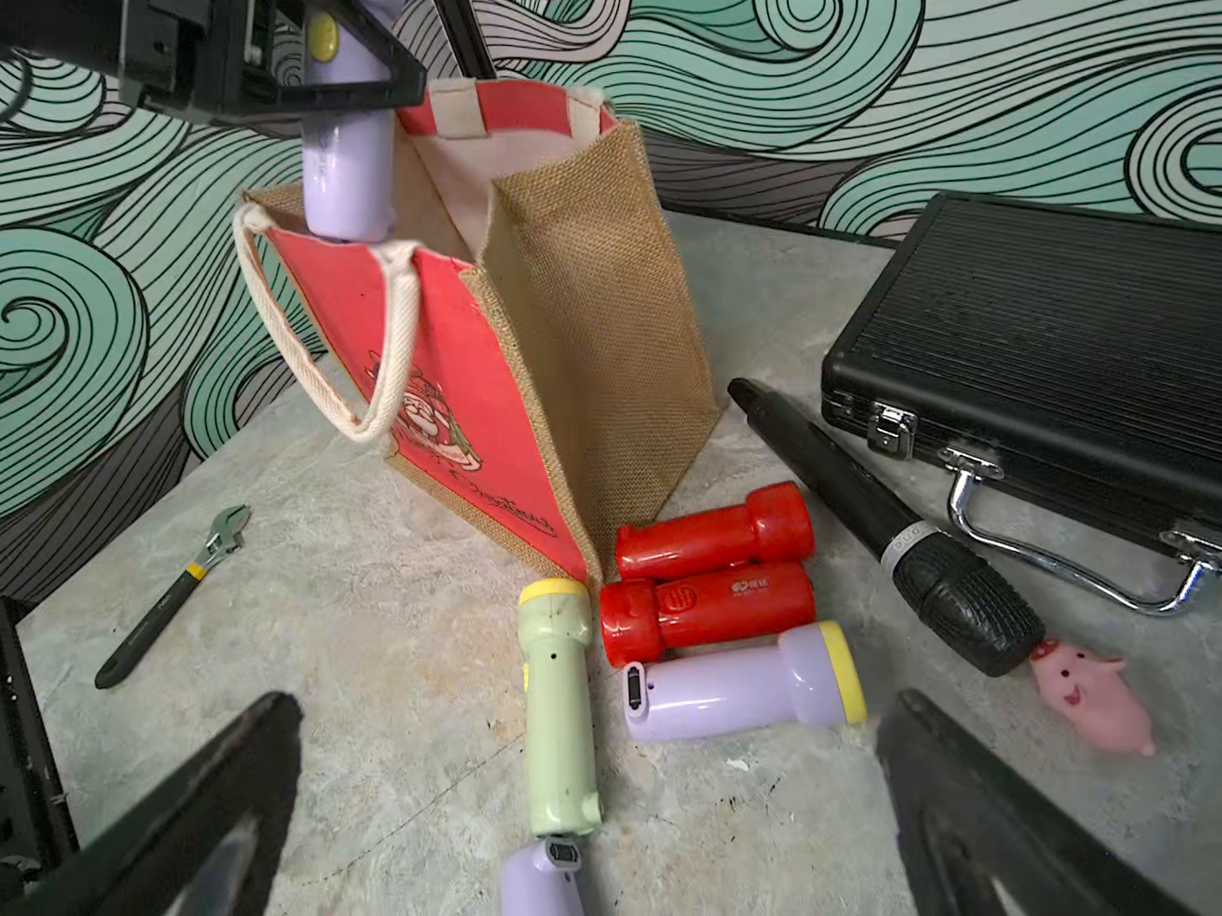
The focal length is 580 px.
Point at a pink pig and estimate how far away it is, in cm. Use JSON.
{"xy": [1088, 688], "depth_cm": 26.8}
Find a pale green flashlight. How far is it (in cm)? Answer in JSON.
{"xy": [556, 705], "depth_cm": 33.1}
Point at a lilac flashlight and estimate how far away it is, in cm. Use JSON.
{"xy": [351, 174], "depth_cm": 26.4}
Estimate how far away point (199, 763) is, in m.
0.078
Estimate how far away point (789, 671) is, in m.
0.301
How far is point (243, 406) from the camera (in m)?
0.671
